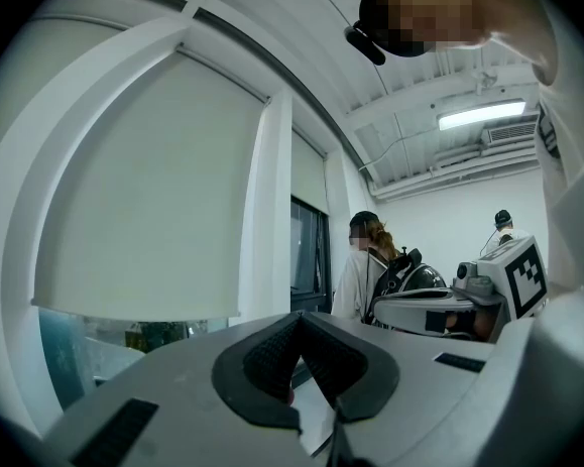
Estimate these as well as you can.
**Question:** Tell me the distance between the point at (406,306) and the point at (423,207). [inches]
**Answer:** roughly 116.8 in

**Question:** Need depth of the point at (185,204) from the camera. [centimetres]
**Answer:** roughly 50.0 cm

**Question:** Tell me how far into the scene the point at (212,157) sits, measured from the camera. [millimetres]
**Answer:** roughly 615 mm

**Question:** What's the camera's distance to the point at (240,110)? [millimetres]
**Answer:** roughly 795 mm

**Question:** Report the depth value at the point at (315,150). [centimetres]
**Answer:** roughly 149.6 cm

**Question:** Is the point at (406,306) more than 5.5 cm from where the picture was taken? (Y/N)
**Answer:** Y

